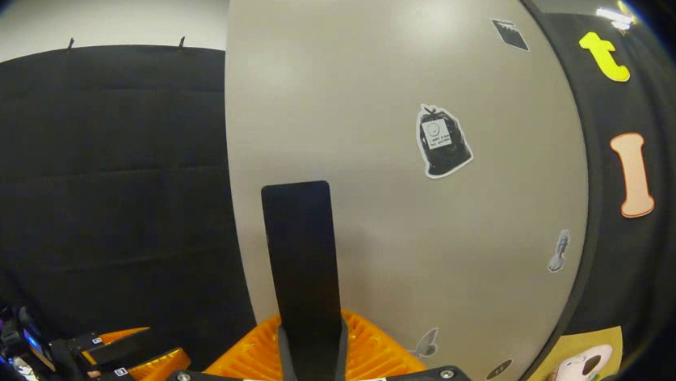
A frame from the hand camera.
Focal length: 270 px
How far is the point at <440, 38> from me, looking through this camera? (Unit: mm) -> 148 millimetres.
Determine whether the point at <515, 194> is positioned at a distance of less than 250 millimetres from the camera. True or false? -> True.
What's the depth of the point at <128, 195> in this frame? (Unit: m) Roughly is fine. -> 0.52 metres.
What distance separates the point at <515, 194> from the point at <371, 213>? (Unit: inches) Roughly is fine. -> 4 inches.
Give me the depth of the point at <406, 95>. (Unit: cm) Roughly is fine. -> 15 centimetres.
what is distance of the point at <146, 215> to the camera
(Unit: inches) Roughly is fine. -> 22 inches.
